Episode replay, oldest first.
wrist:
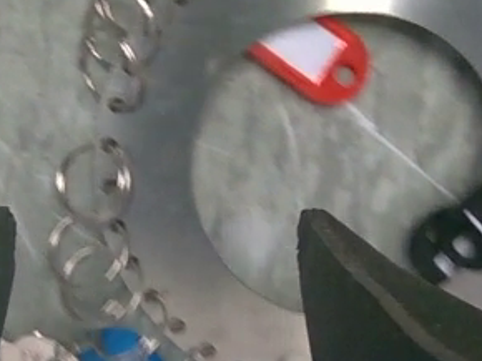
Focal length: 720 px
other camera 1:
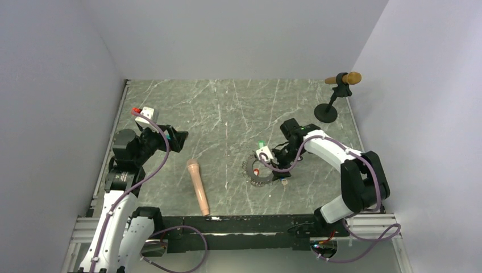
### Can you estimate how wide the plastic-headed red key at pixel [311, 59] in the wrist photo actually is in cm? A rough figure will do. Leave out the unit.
3

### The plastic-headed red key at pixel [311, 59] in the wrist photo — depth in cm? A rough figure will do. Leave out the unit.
20

